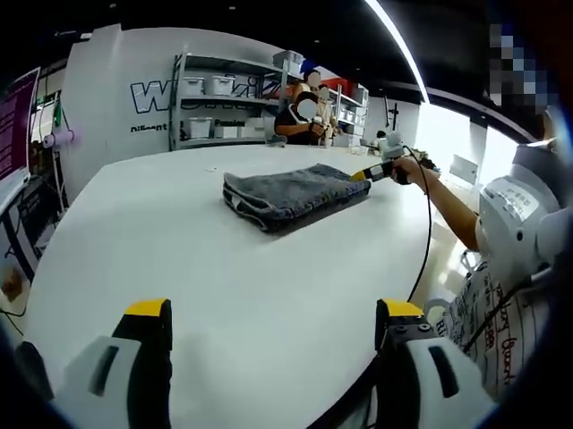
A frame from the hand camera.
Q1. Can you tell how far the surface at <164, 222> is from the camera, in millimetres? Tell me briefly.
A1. The surface at <164, 222> has a depth from the camera of 265 mm.

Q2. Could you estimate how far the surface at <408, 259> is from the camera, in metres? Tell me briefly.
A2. From the viewpoint of this photo, the surface at <408, 259> is 0.236 m away.

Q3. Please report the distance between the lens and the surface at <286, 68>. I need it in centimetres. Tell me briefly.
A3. The camera is separated from the surface at <286, 68> by 219.6 cm.

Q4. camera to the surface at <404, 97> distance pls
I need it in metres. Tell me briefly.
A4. From where the picture was taken, the surface at <404, 97> is about 4.496 m away.

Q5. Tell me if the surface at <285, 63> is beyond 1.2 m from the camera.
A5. yes

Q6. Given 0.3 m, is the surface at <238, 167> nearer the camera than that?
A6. no

